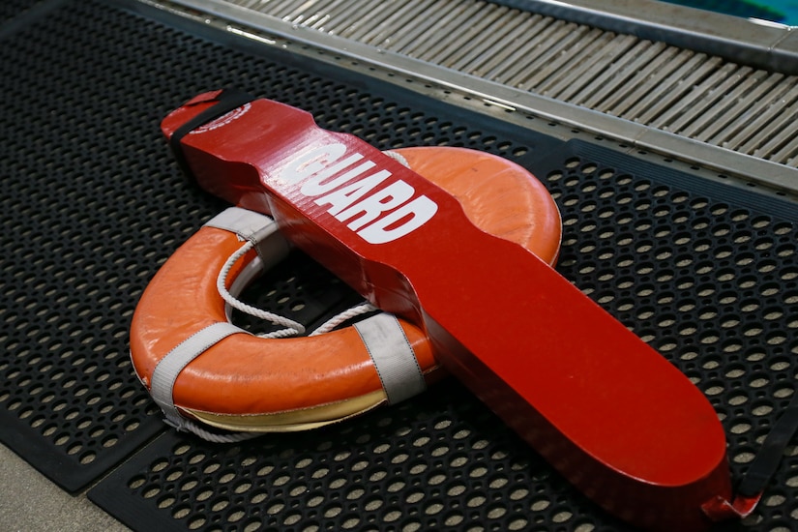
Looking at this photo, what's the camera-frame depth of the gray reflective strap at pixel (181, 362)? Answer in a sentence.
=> The estimated depth of the gray reflective strap at pixel (181, 362) from the camera is 1.87m.
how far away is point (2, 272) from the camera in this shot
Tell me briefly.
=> From the viewpoint of this photo, point (2, 272) is 2.25m away.
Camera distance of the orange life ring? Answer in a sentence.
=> In camera coordinates, the orange life ring has a depth of 1.82m.
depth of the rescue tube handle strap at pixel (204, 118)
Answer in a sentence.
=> Measured from the camera, the rescue tube handle strap at pixel (204, 118) is 2.25m away.
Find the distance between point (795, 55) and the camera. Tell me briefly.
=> Looking through the camera, point (795, 55) is about 2.26m away.
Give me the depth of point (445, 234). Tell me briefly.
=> The z-distance from the camera to point (445, 234) is 1.88m.
